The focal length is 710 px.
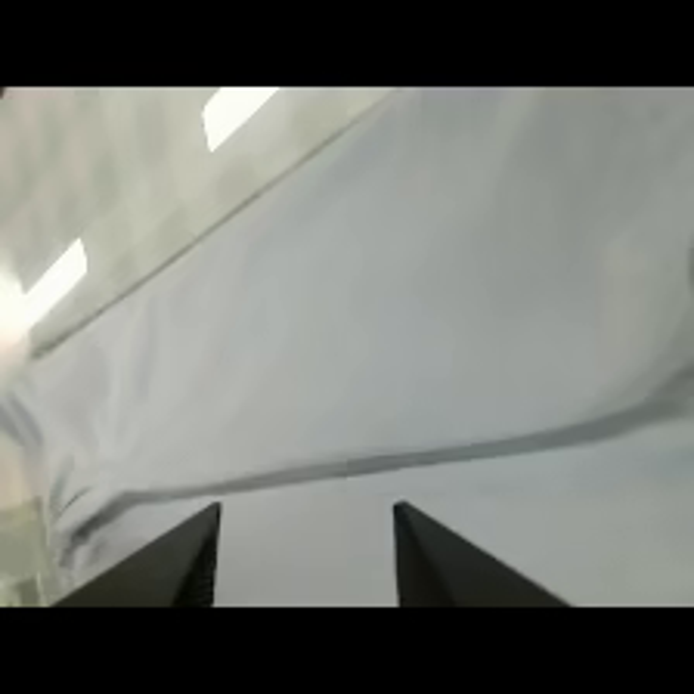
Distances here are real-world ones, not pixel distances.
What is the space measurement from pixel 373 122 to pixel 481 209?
0.255 ft

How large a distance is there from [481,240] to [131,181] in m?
0.310

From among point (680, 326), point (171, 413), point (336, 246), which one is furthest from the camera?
point (171, 413)

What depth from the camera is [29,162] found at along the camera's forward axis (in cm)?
65.8

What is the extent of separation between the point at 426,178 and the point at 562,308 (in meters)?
0.090

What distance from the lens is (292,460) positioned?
0.424 m

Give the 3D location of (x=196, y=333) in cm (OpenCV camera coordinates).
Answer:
(-7.2, -3.6, 48.6)

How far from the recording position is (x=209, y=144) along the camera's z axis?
44.6cm

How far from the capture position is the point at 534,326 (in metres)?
0.293

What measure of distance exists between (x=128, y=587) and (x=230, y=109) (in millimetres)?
353

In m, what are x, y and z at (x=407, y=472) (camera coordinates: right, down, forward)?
(0.053, 0.044, 0.357)

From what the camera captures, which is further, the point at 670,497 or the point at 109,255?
the point at 109,255

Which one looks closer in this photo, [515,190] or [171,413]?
[515,190]

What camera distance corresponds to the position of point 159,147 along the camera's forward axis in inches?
19.25

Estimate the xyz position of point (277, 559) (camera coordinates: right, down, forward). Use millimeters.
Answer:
(-15, 109, 446)

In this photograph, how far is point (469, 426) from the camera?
0.325 meters

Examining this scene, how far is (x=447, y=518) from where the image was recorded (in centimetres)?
34.1

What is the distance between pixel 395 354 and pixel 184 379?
0.655ft

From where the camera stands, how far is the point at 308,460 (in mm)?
414

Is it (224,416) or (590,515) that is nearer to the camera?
(590,515)

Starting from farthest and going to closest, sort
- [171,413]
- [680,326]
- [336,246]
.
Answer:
[171,413] → [336,246] → [680,326]

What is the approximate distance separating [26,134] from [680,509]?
624 mm

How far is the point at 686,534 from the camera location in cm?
25.8
